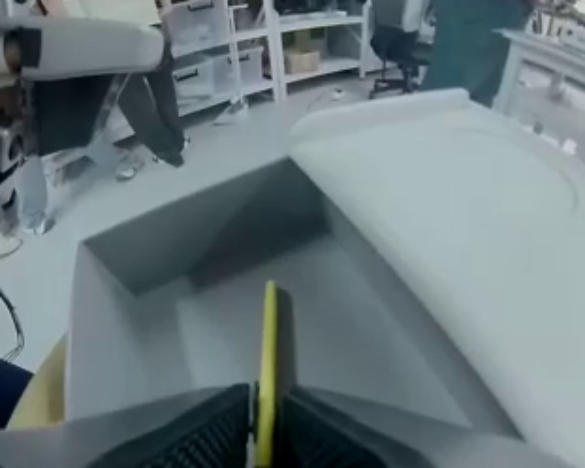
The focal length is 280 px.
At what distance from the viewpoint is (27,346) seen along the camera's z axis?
97.0 centimetres

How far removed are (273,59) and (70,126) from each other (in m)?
2.47

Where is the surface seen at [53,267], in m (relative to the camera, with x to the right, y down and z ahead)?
(-1.330, 0.179, 1.270)

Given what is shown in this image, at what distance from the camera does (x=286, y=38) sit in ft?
7.88

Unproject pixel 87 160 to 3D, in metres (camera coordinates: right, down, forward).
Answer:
(-1.689, -0.628, 1.985)

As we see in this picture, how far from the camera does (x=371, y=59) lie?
2728 mm

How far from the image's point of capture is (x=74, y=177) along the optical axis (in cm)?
184.0

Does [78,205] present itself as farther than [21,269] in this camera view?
Yes

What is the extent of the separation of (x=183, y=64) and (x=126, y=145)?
2.544 ft

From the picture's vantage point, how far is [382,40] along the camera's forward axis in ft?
6.53

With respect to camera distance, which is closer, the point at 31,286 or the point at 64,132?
the point at 64,132

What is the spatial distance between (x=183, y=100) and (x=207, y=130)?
0.993 feet

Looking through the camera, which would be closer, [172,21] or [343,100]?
[172,21]

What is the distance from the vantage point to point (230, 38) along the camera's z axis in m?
1.81

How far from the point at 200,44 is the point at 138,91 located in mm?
831

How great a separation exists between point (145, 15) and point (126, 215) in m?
1.08

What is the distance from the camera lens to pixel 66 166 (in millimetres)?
1969

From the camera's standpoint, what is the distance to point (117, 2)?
3.183ft

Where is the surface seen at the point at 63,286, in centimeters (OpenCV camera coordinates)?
(-119.0, 26.6, 119.5)

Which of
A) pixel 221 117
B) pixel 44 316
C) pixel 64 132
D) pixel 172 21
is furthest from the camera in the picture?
pixel 221 117

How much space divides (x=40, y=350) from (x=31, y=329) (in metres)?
0.15

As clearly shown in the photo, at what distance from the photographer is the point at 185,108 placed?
80.17 inches

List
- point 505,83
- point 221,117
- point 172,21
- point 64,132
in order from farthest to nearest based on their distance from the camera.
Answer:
point 221,117 > point 172,21 > point 505,83 > point 64,132
